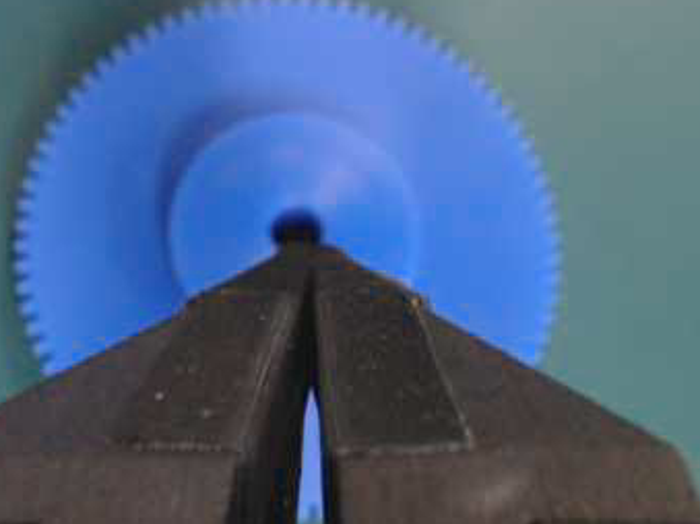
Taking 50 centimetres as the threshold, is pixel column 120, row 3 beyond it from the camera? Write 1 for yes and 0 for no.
0
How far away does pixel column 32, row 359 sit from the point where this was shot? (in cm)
It's 28.9 centimetres away.
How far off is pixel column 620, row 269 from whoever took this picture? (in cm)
Somewhere near 31.0 centimetres.
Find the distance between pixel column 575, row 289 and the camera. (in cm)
About 30.8 centimetres.
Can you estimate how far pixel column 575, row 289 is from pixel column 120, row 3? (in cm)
That's roughly 12.7 centimetres.
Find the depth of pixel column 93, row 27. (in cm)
That's 30.9 centimetres.
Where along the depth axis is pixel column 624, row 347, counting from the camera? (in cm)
I'd estimate 30.6 centimetres.
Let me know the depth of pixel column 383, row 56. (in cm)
Estimated at 29.9 centimetres.
